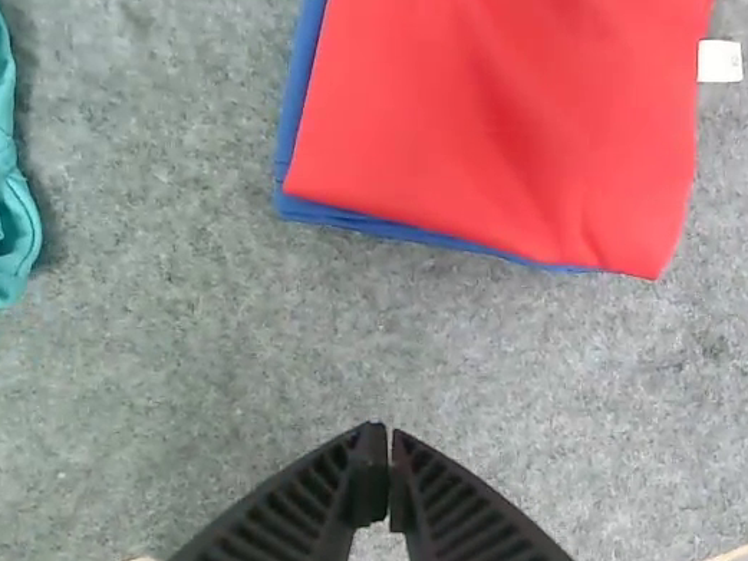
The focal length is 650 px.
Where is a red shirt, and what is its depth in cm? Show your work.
Pixel: (504, 109)
Opposite edges: (312, 81), (693, 137)
Size in the image = √((693 − 312)² + (137 − 81)²) = 385 px
Real size ≈ 13.3 cm
Distance = focal length × real size ÷ size in the image = 650 × 13.3 ÷ 385 = 22.5 cm
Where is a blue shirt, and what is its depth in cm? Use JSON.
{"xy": [293, 105], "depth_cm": 22.5}
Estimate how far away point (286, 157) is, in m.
0.226
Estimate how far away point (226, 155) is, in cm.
24.7
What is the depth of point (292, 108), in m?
0.225
